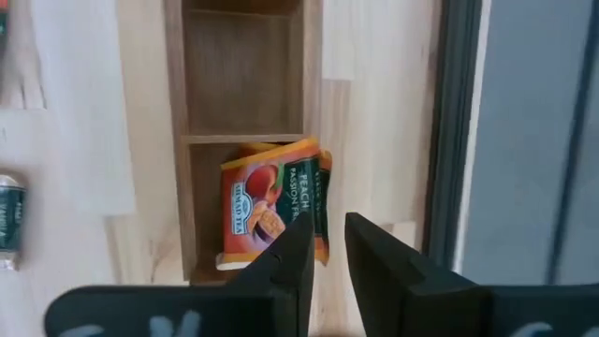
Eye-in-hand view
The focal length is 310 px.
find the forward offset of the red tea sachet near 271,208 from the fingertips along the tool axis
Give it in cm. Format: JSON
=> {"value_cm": 6.0}
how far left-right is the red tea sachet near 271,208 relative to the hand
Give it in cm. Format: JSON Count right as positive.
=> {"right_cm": -2.7}
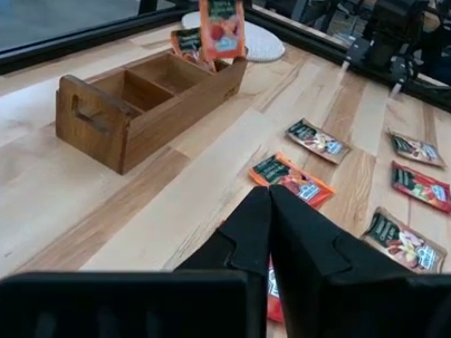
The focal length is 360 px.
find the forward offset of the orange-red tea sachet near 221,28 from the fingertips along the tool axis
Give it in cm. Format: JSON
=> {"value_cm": 34.9}
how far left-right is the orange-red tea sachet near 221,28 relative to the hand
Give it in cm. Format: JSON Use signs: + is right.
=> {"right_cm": -3.0}
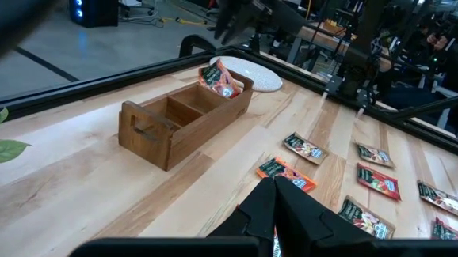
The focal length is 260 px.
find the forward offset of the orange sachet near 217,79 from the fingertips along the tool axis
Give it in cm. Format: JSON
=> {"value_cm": 36.7}
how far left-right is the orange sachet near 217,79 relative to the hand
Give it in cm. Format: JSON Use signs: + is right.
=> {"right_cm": -7.2}
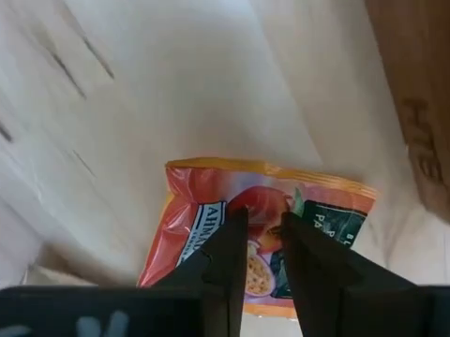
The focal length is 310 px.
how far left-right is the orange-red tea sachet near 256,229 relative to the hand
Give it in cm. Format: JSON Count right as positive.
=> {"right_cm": -0.4}
